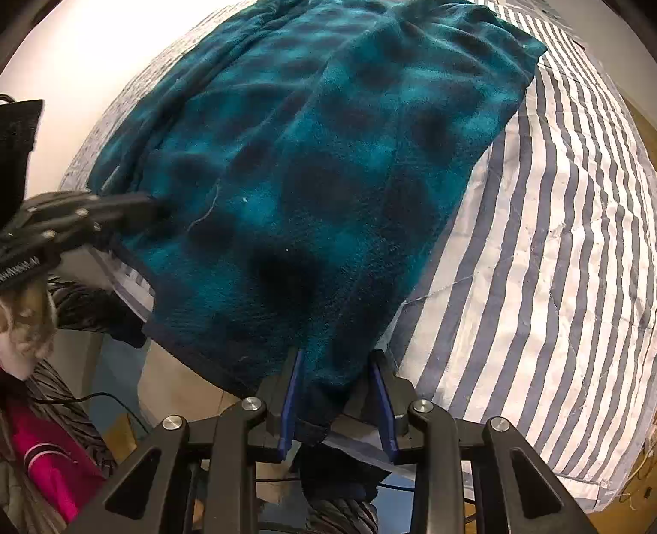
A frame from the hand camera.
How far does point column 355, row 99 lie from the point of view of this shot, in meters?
0.160 meters.
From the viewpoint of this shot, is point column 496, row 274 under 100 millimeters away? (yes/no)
No.
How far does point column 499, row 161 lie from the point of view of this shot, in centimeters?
15.1 centimeters.
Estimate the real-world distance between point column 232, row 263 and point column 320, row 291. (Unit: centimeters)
5.8 centimeters.
